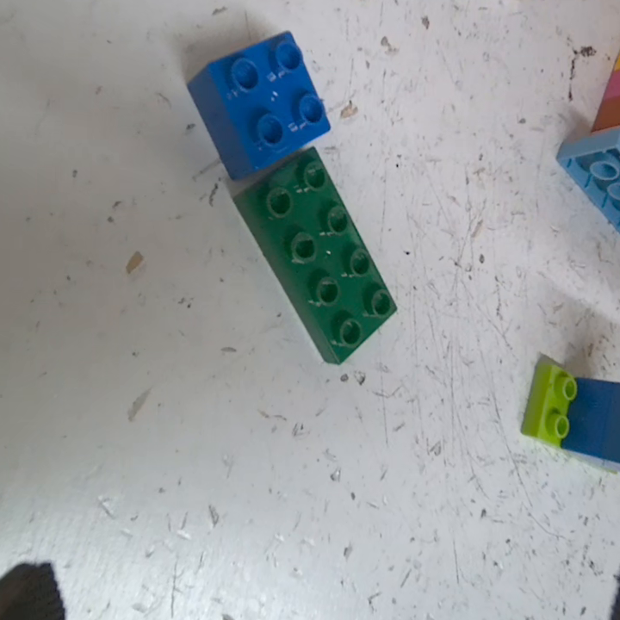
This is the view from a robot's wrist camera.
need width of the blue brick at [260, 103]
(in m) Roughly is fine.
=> 0.04 meters or so.
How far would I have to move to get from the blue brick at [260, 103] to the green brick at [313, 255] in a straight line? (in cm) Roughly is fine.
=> I'd say 5 centimeters.
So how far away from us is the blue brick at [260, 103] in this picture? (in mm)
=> Roughly 173 millimeters from the viewpoint.
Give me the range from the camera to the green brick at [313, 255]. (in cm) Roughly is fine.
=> It's about 19 centimeters away.
